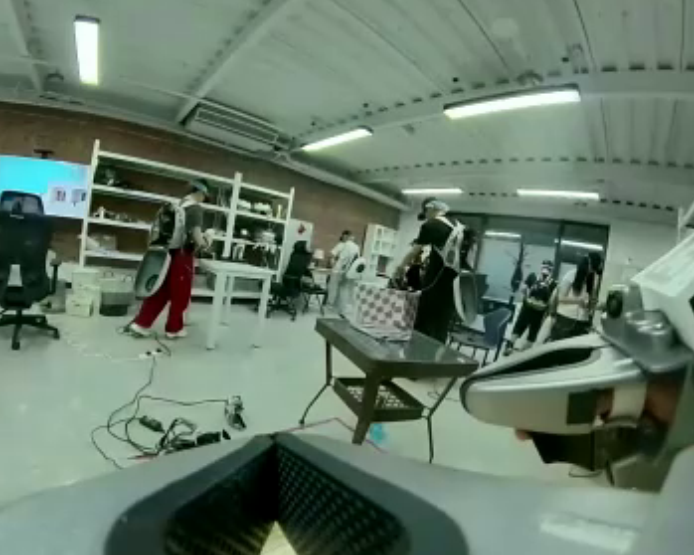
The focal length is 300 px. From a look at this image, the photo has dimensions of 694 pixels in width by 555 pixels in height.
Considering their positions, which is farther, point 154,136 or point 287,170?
point 287,170

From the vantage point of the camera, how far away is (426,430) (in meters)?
1.992

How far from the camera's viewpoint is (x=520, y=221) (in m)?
5.718

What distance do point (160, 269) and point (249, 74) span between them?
7.854 feet

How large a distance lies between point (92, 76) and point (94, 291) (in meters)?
2.330

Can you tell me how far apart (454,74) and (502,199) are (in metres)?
3.793

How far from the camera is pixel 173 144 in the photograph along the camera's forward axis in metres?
3.792

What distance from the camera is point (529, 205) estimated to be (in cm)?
554.6

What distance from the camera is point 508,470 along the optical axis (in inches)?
65.64

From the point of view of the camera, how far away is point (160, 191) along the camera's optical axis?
3728 mm

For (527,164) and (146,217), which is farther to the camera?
(527,164)

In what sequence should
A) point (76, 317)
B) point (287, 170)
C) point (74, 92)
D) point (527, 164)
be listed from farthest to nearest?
point (287, 170), point (527, 164), point (74, 92), point (76, 317)

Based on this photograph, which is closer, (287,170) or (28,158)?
(28,158)

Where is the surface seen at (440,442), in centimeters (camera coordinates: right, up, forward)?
(65.8, -106.9, 187.4)

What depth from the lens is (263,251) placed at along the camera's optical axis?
4.825 meters

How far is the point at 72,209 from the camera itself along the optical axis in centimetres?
269.0

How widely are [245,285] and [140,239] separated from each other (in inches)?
72.22

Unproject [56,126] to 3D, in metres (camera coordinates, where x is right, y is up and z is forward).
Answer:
(-3.714, 2.155, 2.570)

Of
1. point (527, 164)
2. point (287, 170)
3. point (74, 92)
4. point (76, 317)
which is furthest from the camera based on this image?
point (287, 170)

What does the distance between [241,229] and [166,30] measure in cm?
293.6

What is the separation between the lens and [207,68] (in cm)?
271.8

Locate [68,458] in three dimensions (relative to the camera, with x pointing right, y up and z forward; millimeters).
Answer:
(-1099, -772, 769)

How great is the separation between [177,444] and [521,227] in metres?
6.411
